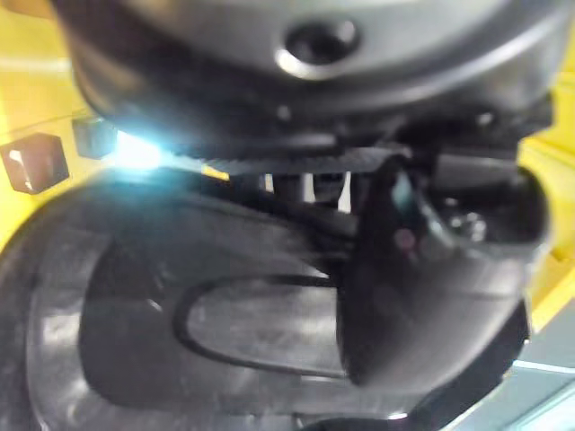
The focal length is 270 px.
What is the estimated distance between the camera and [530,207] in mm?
50

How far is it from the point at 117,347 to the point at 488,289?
5.09 inches

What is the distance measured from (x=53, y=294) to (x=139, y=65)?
9.8cm

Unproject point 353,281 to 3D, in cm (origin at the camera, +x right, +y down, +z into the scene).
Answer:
(1.5, 1.4, 7.5)

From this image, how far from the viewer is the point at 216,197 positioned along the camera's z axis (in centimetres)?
9.3

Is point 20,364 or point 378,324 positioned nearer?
point 378,324

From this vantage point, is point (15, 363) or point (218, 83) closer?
point (218, 83)

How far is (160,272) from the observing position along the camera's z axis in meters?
0.10

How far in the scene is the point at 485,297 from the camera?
0.05 metres

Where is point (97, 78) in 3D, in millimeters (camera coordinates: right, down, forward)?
(-38, -29, 50)

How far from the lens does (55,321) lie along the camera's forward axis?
10.3 cm

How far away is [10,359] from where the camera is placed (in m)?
0.10

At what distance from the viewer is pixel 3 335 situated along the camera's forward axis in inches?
3.74

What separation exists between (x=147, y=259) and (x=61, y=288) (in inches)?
1.37

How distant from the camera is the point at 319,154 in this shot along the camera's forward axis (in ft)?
0.20

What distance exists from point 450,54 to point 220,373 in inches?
5.08

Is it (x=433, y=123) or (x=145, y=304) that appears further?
(x=145, y=304)

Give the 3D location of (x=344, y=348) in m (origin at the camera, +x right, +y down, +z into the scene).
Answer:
(0.014, 0.037, 0.083)

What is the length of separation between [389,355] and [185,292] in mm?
77

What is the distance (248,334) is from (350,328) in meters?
0.05

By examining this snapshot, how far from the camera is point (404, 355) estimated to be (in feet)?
0.21
